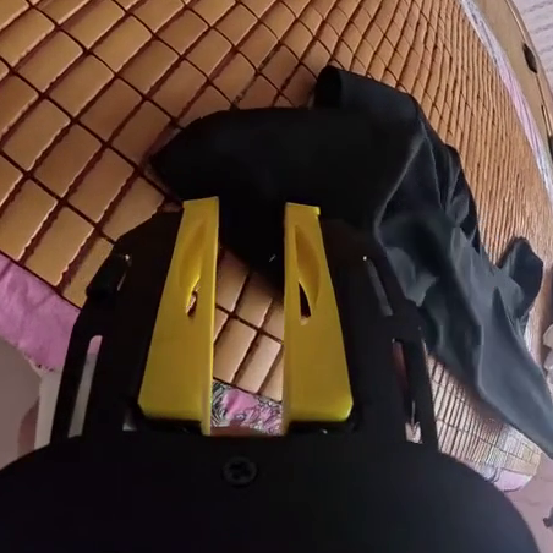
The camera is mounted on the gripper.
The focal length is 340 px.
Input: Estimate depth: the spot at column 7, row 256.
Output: I'd estimate 14.8 cm.
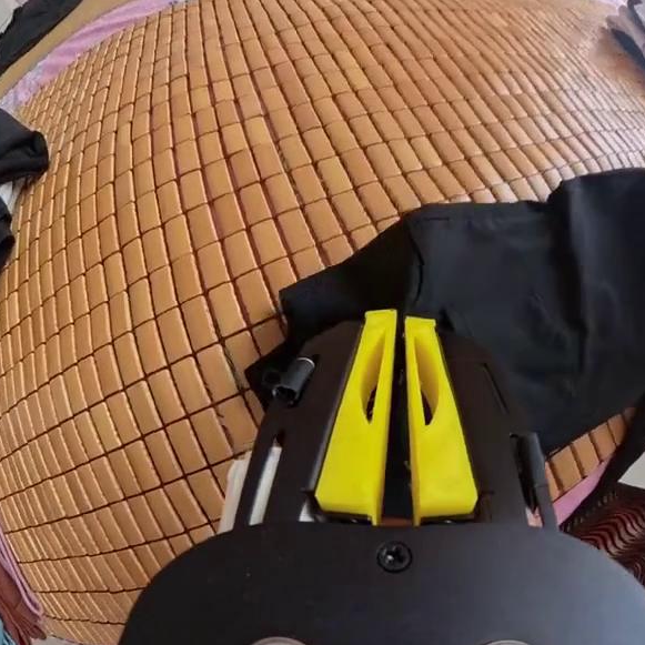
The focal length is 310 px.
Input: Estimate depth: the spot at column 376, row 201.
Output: I'd estimate 26.7 cm.
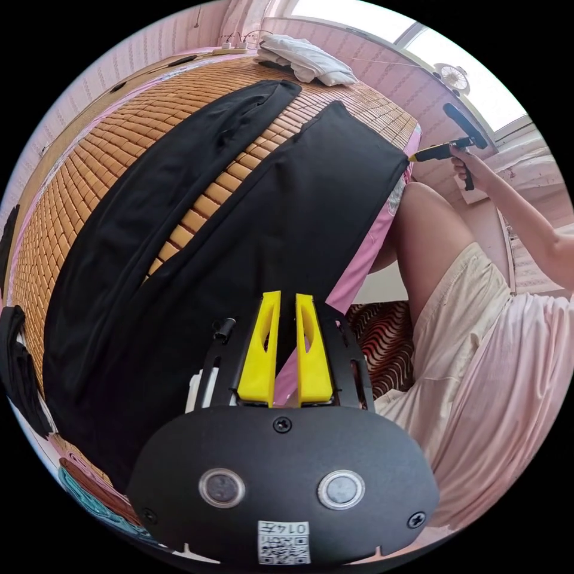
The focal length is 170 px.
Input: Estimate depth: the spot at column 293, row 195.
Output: I'd estimate 20.5 cm.
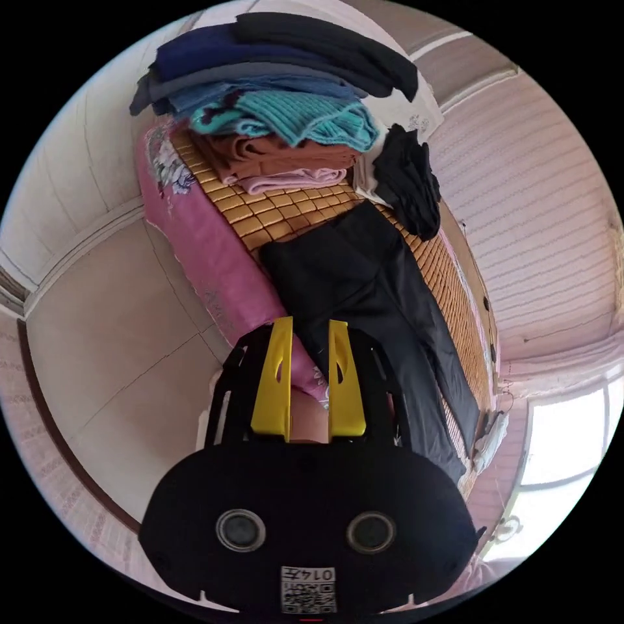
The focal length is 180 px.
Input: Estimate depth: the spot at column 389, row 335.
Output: I'd estimate 30.8 cm.
